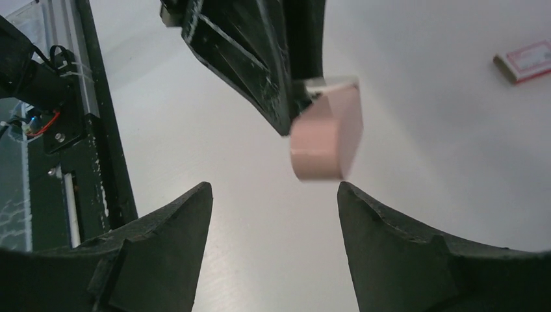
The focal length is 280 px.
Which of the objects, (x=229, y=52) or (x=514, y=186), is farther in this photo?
(x=514, y=186)

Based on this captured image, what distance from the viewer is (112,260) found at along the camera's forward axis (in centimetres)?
5.9

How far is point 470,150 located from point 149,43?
49.4 cm

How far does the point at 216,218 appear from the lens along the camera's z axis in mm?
335

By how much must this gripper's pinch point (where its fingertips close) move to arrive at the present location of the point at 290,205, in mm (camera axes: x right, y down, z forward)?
(16, 39, 170)

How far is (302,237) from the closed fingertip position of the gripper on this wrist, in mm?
172

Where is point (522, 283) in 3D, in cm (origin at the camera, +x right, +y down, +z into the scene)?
(3.8, 2.0, 4.3)

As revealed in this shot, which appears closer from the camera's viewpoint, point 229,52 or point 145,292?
point 145,292

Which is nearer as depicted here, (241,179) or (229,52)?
(229,52)

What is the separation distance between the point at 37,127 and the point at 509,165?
2.134 feet

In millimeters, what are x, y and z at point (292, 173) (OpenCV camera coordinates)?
(17, 20, 332)

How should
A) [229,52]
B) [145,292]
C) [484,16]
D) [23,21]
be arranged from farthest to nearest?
[23,21] > [484,16] > [229,52] > [145,292]

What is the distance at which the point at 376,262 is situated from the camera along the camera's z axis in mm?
94

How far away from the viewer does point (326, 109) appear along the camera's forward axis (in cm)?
9.5

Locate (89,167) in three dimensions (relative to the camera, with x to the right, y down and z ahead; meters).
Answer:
(-0.275, 0.016, 0.404)

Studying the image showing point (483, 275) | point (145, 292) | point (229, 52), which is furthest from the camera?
point (229, 52)

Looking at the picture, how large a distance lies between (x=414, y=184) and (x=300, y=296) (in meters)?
0.166

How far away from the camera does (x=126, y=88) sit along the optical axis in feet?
1.468

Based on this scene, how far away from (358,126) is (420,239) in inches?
1.92

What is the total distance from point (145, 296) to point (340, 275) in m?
0.246

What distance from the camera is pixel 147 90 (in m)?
0.434

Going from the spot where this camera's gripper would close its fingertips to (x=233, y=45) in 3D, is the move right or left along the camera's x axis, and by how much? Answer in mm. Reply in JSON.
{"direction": "left", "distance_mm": 23}

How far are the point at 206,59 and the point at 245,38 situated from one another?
2.9cm

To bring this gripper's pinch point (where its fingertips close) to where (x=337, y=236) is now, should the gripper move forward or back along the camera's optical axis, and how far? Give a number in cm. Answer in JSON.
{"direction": "forward", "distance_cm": 14.6}

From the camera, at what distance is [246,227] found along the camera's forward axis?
322 millimetres

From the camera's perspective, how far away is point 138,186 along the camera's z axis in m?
0.376

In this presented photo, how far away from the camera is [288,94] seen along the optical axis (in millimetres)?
148
